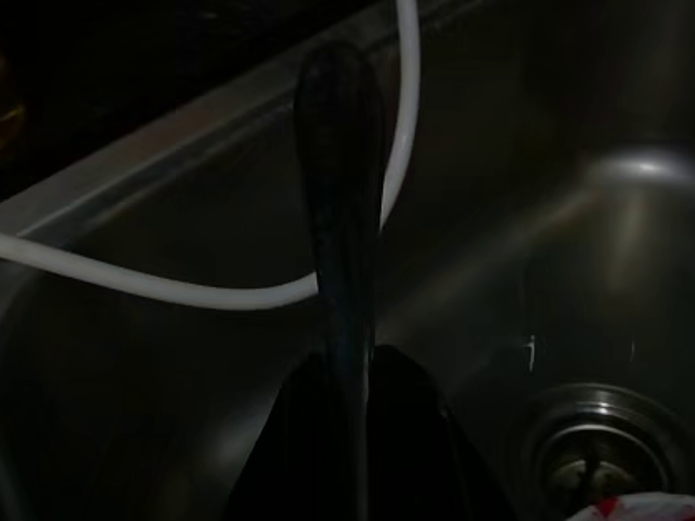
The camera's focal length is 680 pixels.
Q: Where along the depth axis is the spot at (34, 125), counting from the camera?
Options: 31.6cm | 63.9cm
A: 31.6cm
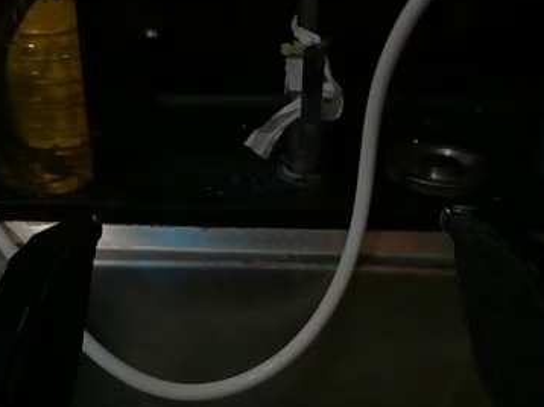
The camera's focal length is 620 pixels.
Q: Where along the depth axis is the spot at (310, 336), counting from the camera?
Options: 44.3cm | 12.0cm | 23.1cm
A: 44.3cm
